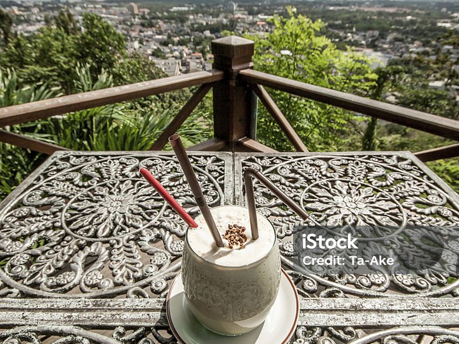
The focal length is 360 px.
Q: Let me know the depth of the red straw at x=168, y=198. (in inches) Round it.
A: 12 inches
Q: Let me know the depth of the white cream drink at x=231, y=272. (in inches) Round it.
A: 12 inches
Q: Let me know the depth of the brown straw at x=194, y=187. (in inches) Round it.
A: 11 inches
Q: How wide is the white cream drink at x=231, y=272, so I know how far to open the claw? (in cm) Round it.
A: 9 centimetres
